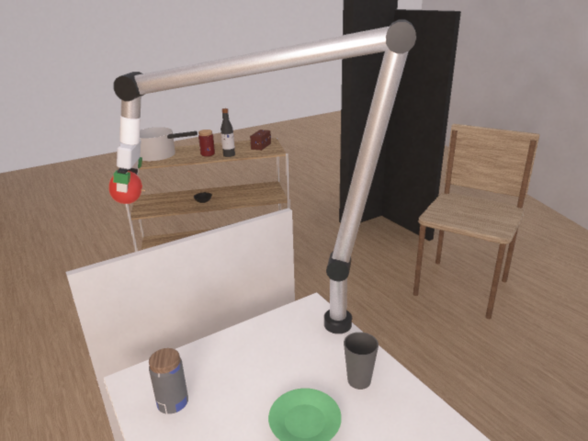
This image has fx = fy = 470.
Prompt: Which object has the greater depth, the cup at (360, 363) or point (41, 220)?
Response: Point (41, 220).

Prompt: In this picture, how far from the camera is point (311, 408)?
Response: Around 998 millimetres.

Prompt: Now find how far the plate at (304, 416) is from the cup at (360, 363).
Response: Around 161 millimetres.

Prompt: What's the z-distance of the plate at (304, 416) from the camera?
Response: Around 979 millimetres.

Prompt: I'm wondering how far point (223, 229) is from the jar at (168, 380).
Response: Around 470 millimetres.

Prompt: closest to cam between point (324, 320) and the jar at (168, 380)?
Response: The jar at (168, 380).

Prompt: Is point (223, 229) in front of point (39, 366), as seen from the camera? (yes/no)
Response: Yes.

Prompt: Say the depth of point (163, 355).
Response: Around 974 millimetres.

